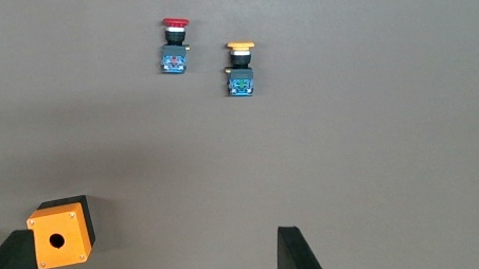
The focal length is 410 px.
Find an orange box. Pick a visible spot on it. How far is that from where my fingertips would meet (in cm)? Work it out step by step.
Where the fingertips would meet: at (156, 235), depth ~ 16.4 cm
Orange box: at (59, 222), depth ~ 58.0 cm
Ahead = object depth - fingertip depth = 58.0 - 16.4 = 41.6 cm
Right of the fingertips ~ -16.5 cm
Down from the fingertips ~ 13.4 cm
Total distance = sqrt(ahead**2 + right**2 + down**2) = sqrt(41.6**2 + (-16.5)**2 + 13.4**2) = 46.7 cm
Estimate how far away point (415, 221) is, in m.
0.64
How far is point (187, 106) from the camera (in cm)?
62.0
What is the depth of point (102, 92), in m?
0.62
